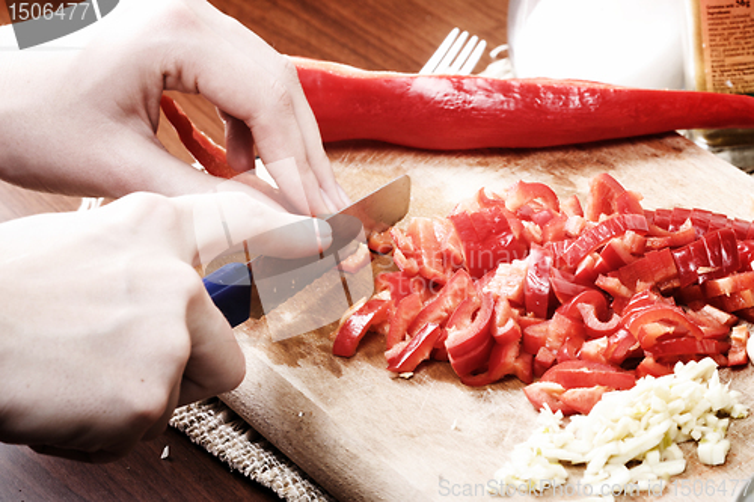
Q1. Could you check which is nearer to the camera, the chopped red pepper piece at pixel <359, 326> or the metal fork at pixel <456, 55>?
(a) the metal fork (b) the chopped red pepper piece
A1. (b) the chopped red pepper piece

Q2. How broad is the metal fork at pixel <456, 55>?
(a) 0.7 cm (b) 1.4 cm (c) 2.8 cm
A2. (c) 2.8 cm

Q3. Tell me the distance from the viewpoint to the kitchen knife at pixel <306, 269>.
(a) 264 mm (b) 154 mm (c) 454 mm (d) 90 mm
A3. (c) 454 mm

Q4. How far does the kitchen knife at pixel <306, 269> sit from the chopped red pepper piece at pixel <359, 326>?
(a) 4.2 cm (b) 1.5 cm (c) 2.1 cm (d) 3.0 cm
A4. (a) 4.2 cm

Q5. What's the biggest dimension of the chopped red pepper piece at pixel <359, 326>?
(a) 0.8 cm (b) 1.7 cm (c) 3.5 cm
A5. (c) 3.5 cm

